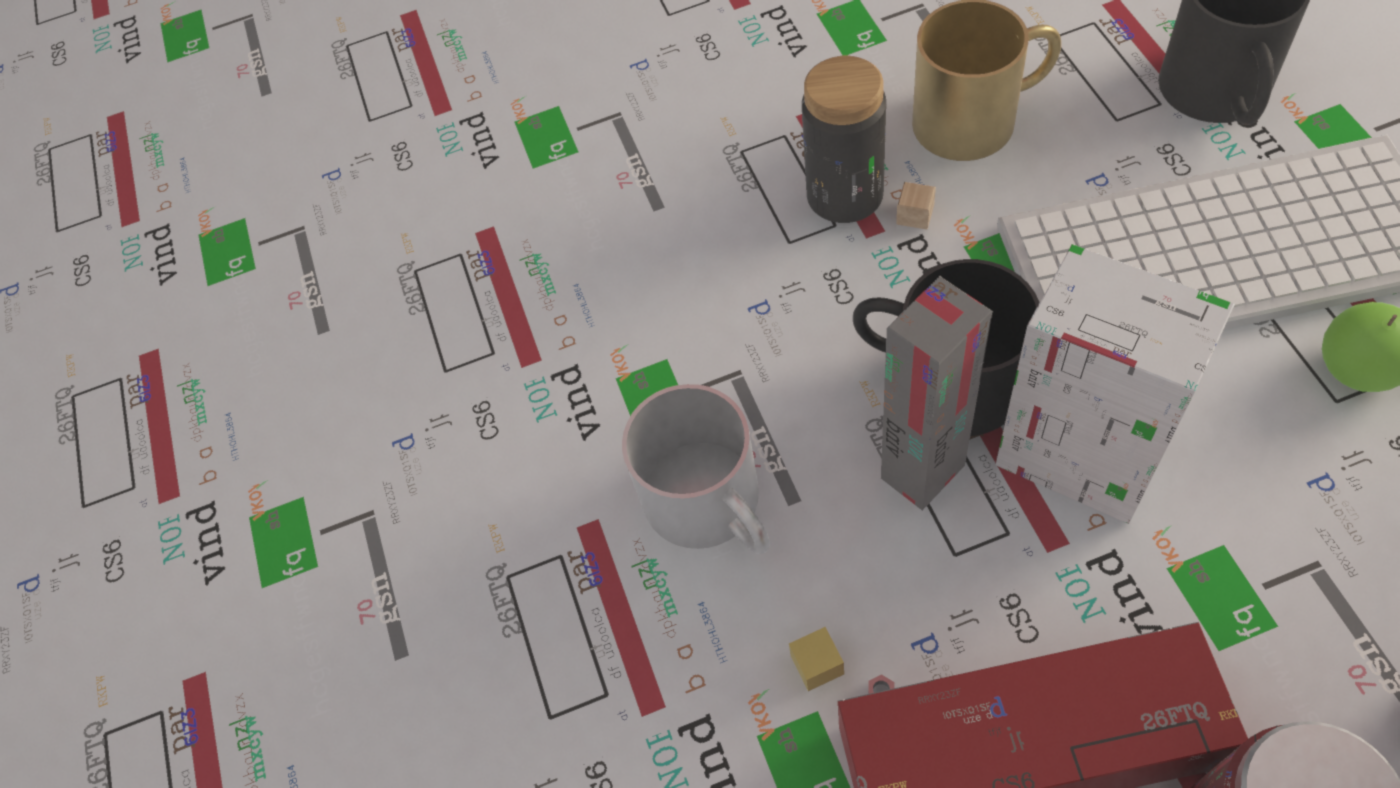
- depth reading for the mug near <980, 101>: 878 mm
- sensor-to-cube near <816, 658> distance: 723 mm
- the keyboard near <1241, 231> depth: 853 mm
- distance to the spot at <1347, 160> minus distance to the spot at <885, 664>: 131 mm
- viewer distance to the spot at <1398, 244>: 832 mm
